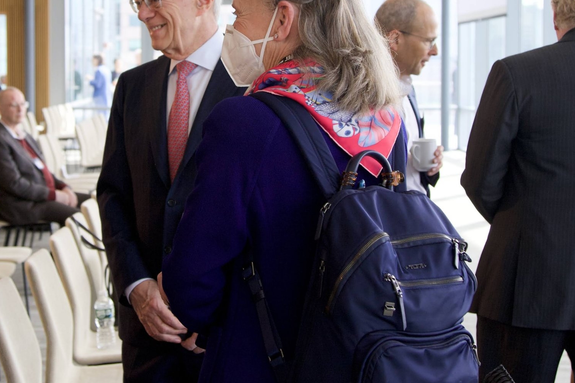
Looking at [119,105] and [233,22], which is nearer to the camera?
[233,22]

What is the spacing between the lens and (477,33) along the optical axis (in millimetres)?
13988

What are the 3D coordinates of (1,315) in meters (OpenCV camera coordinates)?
(-0.86, 0.37, 2.60)

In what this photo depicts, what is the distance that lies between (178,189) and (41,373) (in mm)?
1798

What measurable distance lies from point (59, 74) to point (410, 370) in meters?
15.7

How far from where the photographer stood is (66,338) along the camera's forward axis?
125 inches

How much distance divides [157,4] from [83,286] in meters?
1.56

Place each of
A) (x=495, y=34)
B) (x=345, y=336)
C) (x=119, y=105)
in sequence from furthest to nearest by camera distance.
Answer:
(x=495, y=34), (x=119, y=105), (x=345, y=336)

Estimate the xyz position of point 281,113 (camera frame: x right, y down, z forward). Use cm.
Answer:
(-1, -13, 144)

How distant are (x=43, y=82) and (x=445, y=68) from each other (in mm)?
7420

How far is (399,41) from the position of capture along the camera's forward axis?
3.22 meters

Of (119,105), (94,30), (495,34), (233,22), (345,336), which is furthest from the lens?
(94,30)

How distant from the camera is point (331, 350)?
4.48 feet

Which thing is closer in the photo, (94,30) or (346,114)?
(346,114)

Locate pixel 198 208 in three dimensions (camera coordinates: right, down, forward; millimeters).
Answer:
(-147, 28, 1441)

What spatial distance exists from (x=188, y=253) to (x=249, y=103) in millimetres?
270

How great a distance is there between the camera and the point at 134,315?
2.21m

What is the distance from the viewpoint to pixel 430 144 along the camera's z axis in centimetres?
269

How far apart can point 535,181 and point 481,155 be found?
165 mm

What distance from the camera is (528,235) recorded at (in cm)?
260

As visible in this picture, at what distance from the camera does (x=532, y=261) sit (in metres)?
2.58

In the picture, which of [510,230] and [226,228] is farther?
[510,230]

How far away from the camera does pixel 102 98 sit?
16557 mm
